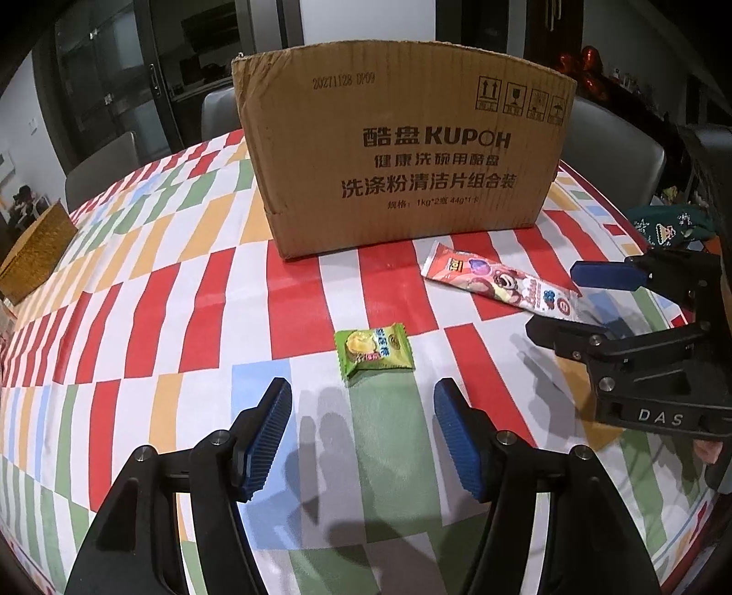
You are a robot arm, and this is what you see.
### I want to know how far the surface at (x=416, y=449) is from the surface at (x=368, y=138). I need it in centimeters. Tell me briefly.
Around 17.2 centimetres.

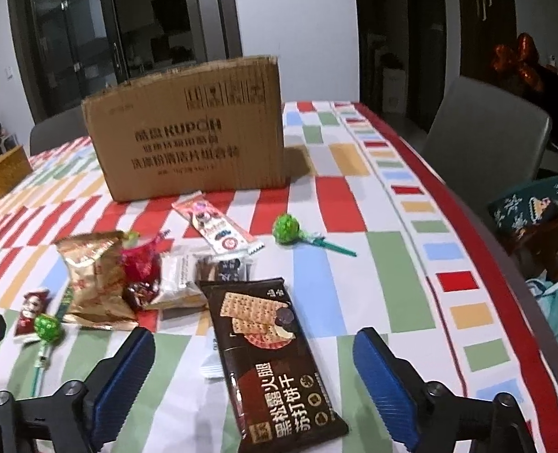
### I want to know how far the surface at (x=80, y=182) is from the surface at (x=97, y=104). I need it in centimeters. Tell me briefly.
Around 25.0 centimetres.

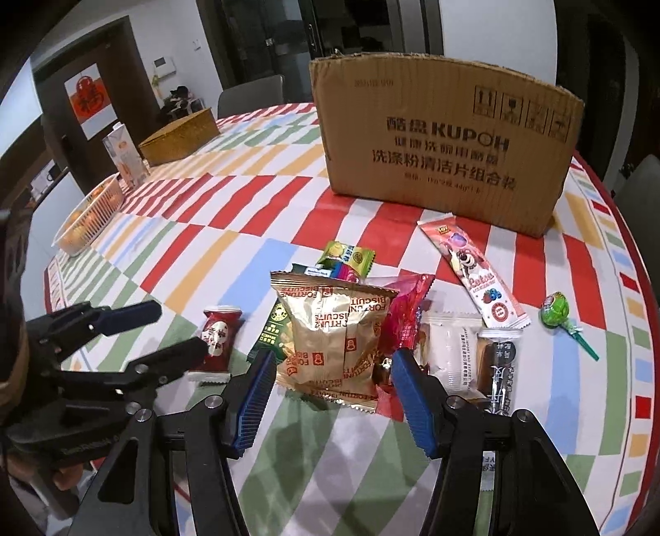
### I want to know how far the surface at (x=212, y=405) is from the surface at (x=280, y=72). I need it in centimeters. Tell me briefly.
Around 196.3 centimetres.

